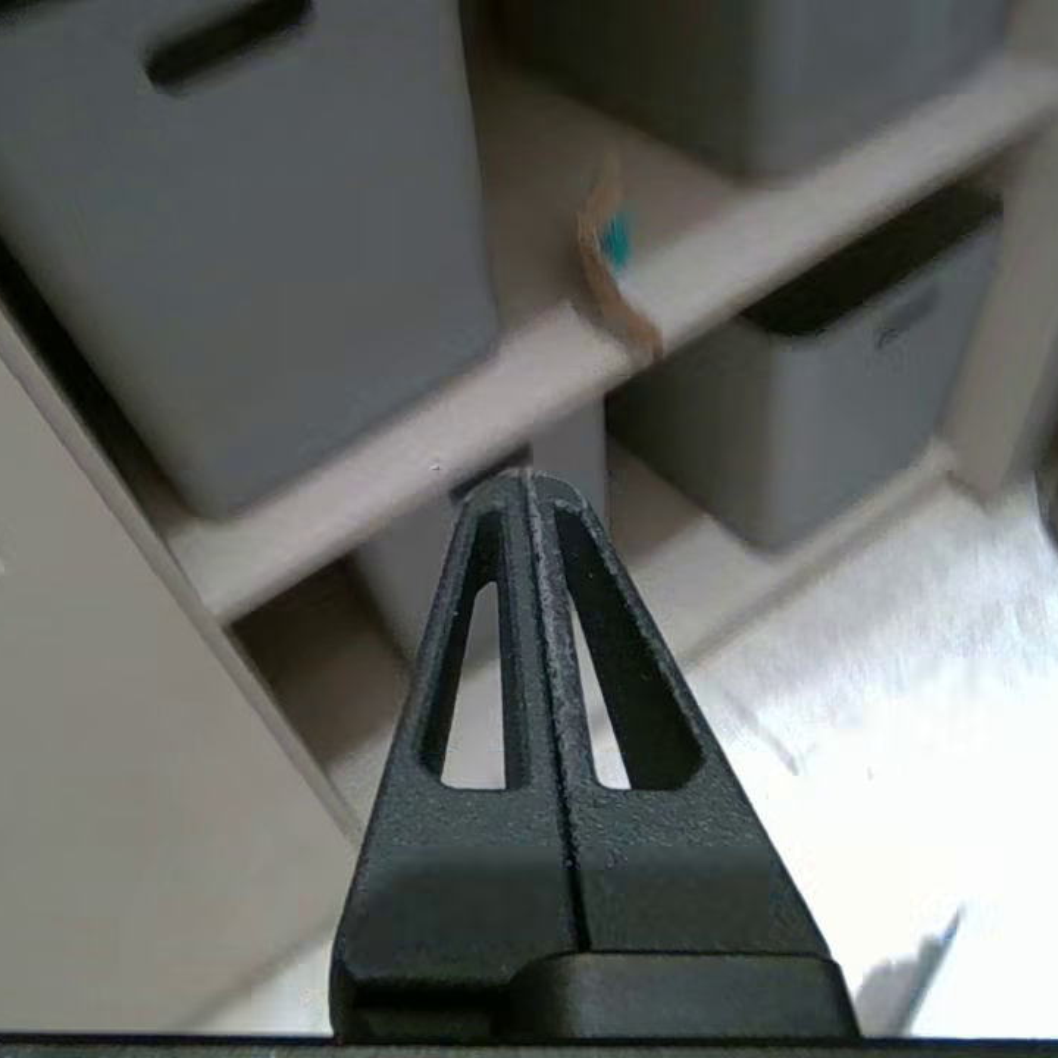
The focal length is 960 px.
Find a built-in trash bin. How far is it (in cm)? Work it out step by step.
Location: (788, 409)
Edge pixels: (674, 486), (985, 293)
Size in the image = sqrt((985 - 674)^2 + (486 - 293)^2) = 366 px
Actual size: about 33.6 cm
Depth = focal length * actual size / size in the image = 960 * 33.6 / 366 = 88.1 cm
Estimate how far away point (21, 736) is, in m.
0.52
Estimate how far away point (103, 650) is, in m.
0.52
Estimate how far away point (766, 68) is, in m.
0.62
